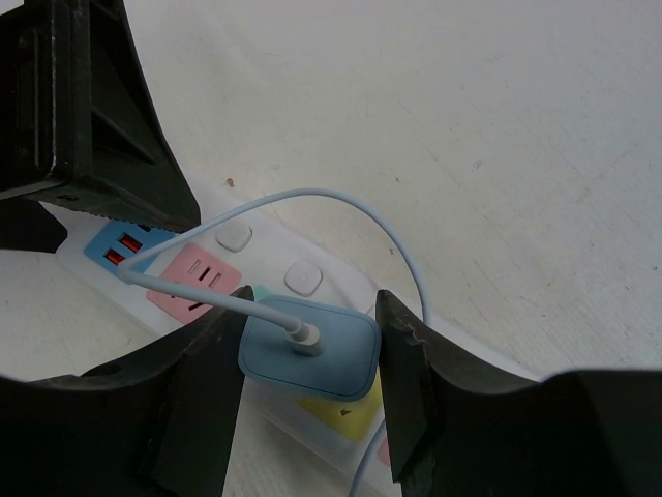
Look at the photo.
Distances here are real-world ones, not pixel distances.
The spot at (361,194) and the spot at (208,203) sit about 3.5 in from each other.
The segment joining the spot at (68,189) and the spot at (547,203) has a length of 9.5 in.
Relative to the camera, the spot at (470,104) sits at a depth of 10.6 in.
